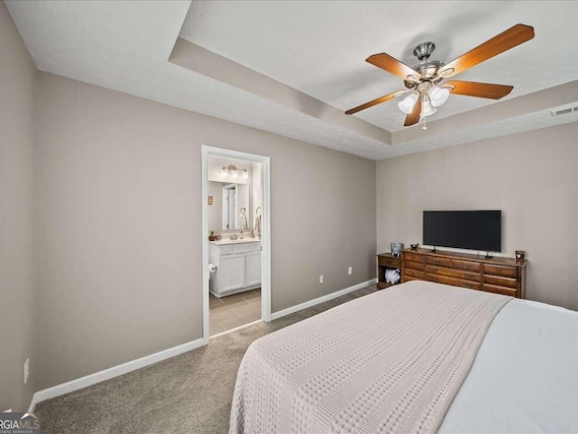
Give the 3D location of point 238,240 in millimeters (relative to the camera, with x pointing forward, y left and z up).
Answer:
(4557, 908, -426)

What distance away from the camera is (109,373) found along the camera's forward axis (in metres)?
2.12

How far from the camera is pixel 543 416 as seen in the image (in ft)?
2.65

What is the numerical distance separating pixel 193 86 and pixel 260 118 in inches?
30.7

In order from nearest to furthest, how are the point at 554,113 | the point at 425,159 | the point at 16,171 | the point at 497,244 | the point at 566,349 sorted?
the point at 566,349, the point at 16,171, the point at 554,113, the point at 497,244, the point at 425,159

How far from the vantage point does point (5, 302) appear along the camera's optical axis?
140cm

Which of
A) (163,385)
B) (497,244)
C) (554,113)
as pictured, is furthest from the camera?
(497,244)

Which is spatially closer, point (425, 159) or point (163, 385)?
point (163, 385)

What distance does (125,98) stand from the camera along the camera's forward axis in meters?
2.21

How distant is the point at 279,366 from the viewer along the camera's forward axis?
1.13 m

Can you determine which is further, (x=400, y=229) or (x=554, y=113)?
(x=400, y=229)

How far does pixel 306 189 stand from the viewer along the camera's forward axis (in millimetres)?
3557

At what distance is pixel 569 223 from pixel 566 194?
0.33 metres

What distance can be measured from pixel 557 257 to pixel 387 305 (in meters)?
2.68

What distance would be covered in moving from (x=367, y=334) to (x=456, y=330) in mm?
546

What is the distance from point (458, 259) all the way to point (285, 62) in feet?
10.4

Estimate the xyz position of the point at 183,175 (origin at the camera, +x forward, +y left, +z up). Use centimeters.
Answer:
(249, 103, 41)

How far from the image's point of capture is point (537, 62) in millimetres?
1950

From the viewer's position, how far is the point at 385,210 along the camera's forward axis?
176 inches

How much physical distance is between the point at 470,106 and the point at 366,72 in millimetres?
1549

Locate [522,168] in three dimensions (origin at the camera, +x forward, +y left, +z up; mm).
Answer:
(3017, -3012, 627)

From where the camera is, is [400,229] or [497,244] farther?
[400,229]

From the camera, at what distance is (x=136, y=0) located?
130cm
